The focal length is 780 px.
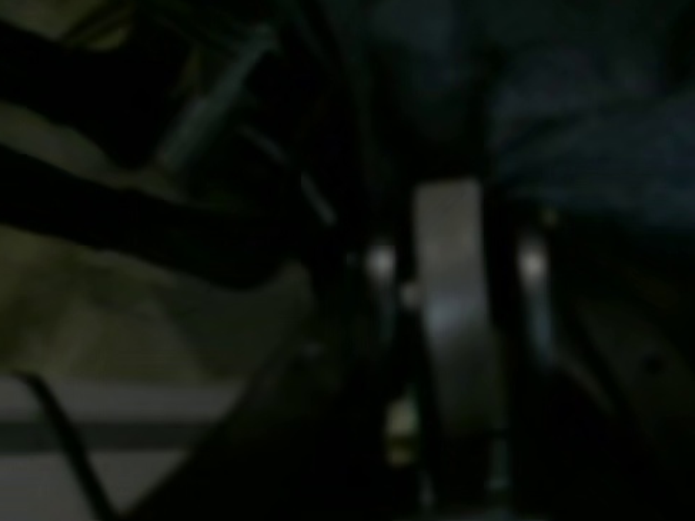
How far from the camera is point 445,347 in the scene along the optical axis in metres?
0.095

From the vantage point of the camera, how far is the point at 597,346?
3.05 inches

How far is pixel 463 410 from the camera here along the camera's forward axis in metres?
0.096

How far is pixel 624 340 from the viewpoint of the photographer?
78mm
